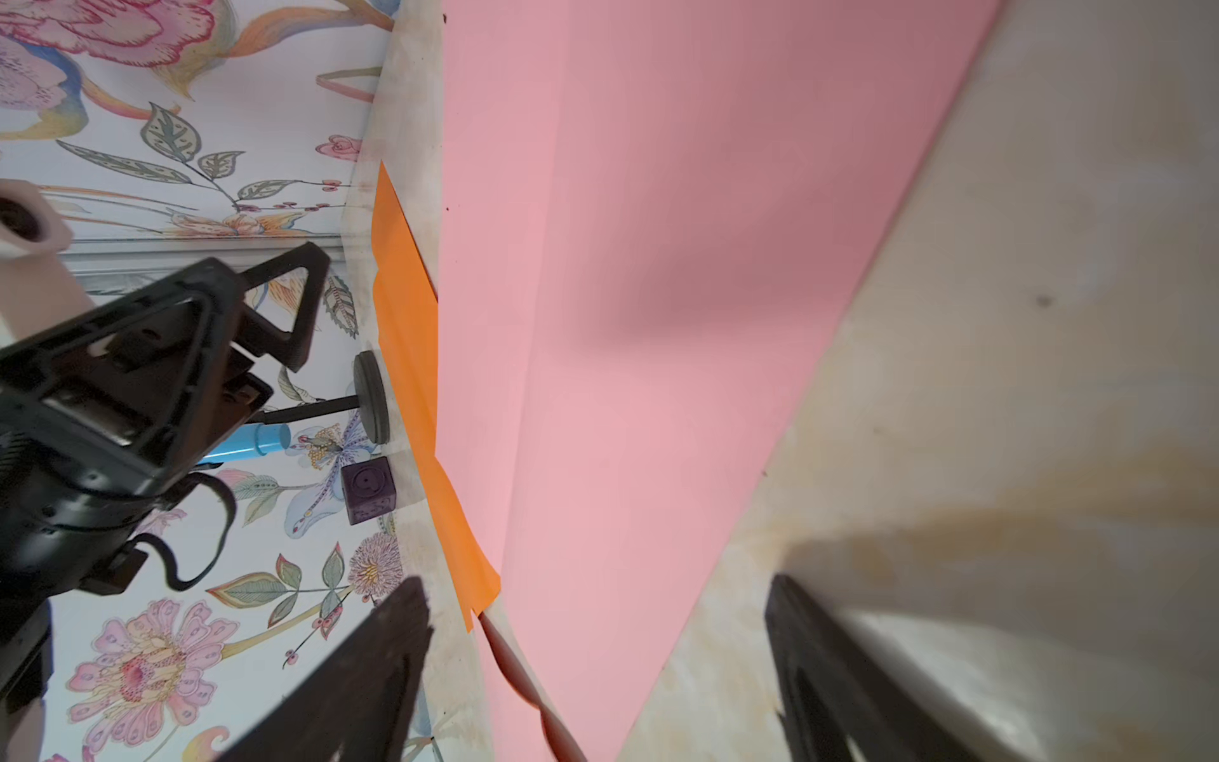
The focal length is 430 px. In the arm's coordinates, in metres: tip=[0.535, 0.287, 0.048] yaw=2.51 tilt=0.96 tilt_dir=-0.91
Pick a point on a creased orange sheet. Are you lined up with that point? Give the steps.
Creased orange sheet: pixel (404, 297)
Going straight down, the gripper lands at: (700, 551)
Error right in the picture ~ -0.298 m
Error up in the picture ~ 0.043 m
Picture right, in the arm's axes = (cos(yaw), sin(yaw)) = (cos(2.51), sin(2.51)) = (-0.807, 0.590)
Picture up, in the arm's axes = (-sin(yaw), cos(yaw)) = (-0.590, -0.807)
Move = error right * picture right + error up * picture up = -0.298 * (-0.807, 0.590) + 0.043 * (-0.590, -0.807) = (0.215, -0.211) m
Goal = tip + move = (0.535, 0.287) + (0.215, -0.211) = (0.750, 0.076) m
Distance to move = sqrt(0.215**2 + (-0.211)**2) = 0.301 m
Lined up (within 0.02 m)? 0.301 >= 0.02, so no
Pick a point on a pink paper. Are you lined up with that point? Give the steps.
Pink paper: pixel (683, 149)
Going straight down, the gripper lands at: (700, 551)
Error right in the picture ~ -0.009 m
Error up in the picture ~ 0.094 m
Picture right, in the arm's axes = (cos(yaw), sin(yaw)) = (cos(2.51), sin(2.51)) = (-0.807, 0.590)
Picture up, in the arm's axes = (-sin(yaw), cos(yaw)) = (-0.590, -0.807)
Move = error right * picture right + error up * picture up = -0.009 * (-0.807, 0.590) + 0.094 * (-0.590, -0.807) = (-0.048, -0.081) m
Goal = tip + move = (0.535, 0.287) + (-0.048, -0.081) = (0.487, 0.206) m
Distance to move = sqrt((-0.048)**2 + (-0.081)**2) = 0.094 m
Lined up (within 0.02 m)? 0.094 >= 0.02, so no
